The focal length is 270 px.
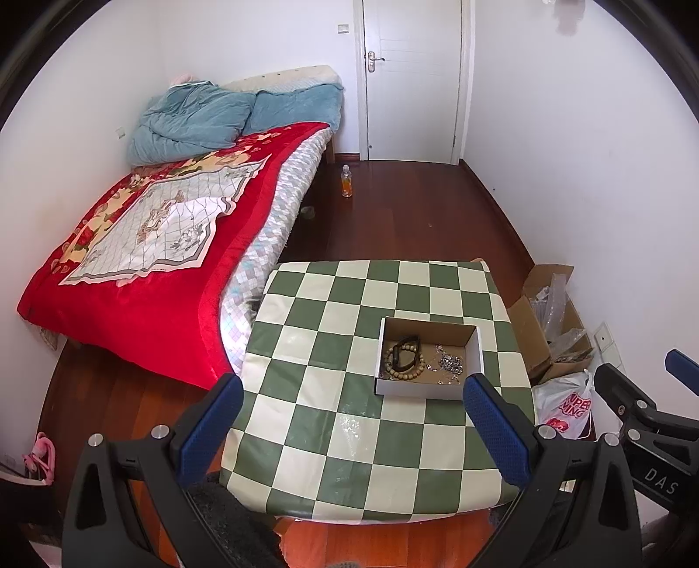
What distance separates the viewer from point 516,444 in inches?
2.50

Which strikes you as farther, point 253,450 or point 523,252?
point 523,252

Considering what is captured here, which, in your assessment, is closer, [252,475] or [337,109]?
[252,475]

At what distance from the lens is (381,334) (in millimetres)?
451

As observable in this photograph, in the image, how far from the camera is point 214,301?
0.546 m

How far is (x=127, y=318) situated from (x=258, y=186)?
655 millimetres

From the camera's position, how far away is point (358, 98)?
5.881ft

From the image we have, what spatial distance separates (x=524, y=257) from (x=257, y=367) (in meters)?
1.442

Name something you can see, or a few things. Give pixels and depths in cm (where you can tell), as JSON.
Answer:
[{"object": "green-and-cream checkered table", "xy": [332, 437], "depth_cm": 40.2}, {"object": "plastic bag", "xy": [568, 406], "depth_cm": 59.5}, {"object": "dark band", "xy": [404, 345]}, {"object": "red blanket", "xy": [167, 306], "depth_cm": 54.0}, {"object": "silver chain", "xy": [450, 363]}, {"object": "wooden bead bracelet", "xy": [404, 376]}]

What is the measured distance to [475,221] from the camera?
5.139 ft

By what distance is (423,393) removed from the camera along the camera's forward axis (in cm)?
41.9

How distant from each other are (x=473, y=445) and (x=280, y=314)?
46.8 cm

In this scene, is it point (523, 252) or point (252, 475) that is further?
point (523, 252)

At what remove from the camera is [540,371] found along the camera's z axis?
29.96 inches

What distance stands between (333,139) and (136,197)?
1705 millimetres

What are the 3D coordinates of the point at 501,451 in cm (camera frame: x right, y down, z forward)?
(5.3, 5.5, 7.1)

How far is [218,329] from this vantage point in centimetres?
54.7

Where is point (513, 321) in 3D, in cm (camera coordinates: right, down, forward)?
(64.0, 10.1, 91.7)
